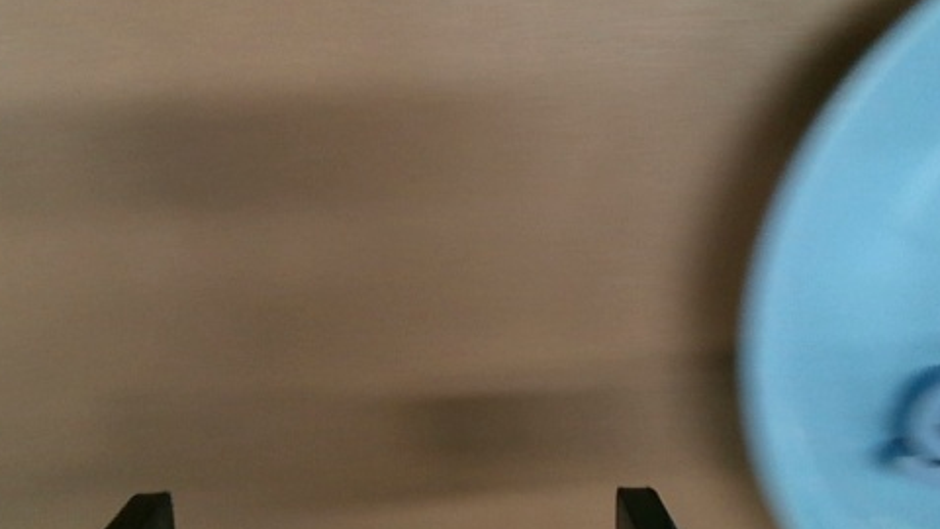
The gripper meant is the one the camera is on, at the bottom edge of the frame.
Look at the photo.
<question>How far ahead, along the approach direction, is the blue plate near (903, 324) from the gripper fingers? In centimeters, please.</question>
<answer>3.1</answer>
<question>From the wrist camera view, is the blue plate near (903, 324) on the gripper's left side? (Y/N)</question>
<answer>N</answer>
